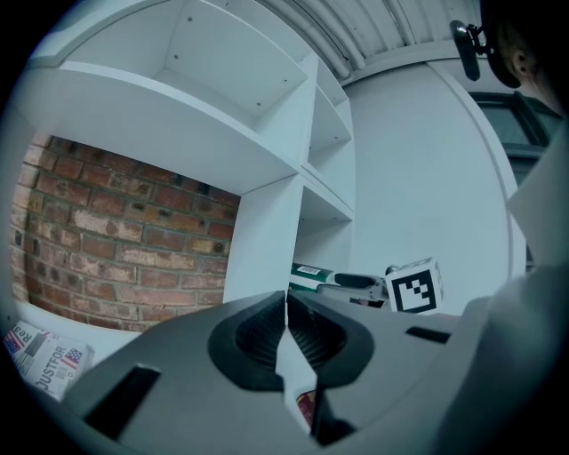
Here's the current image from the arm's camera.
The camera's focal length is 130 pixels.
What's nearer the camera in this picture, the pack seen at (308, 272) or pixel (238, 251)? In the comparison between the pack seen at (308, 272) and pixel (238, 251), the closer to the camera is the pack seen at (308, 272).
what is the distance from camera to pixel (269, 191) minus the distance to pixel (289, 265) Taking pixel (289, 265) as the reference, pixel (269, 191) is farther away by 7 cm.
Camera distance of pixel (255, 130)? From the viewpoint of this photo, pixel (255, 130) is 40 cm away.
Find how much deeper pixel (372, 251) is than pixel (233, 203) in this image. The camera's distance to pixel (372, 251) is greater than its distance to pixel (233, 203) by 18 cm.
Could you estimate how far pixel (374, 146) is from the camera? The z-distance from the camera to pixel (374, 146) is 71 cm.
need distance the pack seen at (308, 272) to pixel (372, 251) The segment joining the pack seen at (308, 272) and pixel (372, 251) has a length of 56 cm.
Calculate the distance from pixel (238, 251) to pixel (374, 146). From pixel (238, 251) to pixel (374, 146) it is 101 cm.
